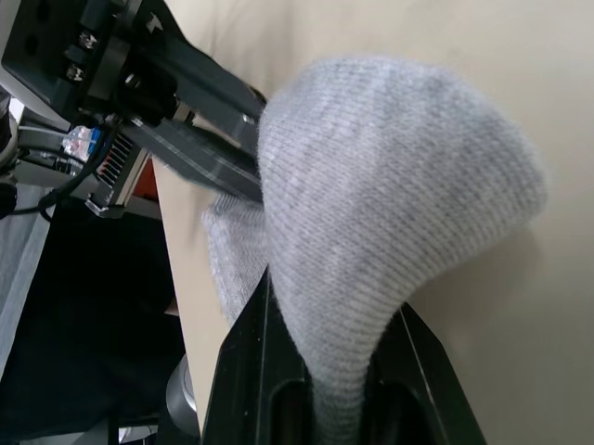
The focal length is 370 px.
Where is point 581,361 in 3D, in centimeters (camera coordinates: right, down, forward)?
(5.2, 2.5, 6.4)

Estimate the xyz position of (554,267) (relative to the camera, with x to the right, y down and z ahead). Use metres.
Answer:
(0.050, 0.009, 0.069)

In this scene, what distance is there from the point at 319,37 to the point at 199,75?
69 mm

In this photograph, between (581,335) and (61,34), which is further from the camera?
(61,34)

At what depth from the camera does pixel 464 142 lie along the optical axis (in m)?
0.05

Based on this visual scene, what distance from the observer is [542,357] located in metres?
0.07

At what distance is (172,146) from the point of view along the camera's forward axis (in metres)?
0.11

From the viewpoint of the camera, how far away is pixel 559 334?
67 mm

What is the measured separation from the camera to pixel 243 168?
0.345 ft

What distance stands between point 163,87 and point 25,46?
38mm

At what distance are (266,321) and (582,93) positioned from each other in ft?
0.25

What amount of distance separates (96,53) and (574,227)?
0.13 meters

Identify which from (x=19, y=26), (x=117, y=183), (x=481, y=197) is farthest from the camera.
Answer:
(x=117, y=183)

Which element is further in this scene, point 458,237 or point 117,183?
point 117,183

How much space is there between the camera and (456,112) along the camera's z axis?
5.3 cm

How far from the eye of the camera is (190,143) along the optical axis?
0.360ft

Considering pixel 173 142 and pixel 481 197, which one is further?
pixel 173 142

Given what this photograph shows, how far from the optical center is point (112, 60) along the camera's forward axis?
0.11m

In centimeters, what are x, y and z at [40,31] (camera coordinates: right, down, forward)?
(-7.3, -5.5, 10.2)

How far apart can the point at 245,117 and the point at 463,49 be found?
64 millimetres

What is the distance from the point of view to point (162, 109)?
11.9 cm

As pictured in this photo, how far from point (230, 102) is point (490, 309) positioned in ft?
0.28

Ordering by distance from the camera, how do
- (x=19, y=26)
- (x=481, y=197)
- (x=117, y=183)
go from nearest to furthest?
1. (x=481, y=197)
2. (x=19, y=26)
3. (x=117, y=183)
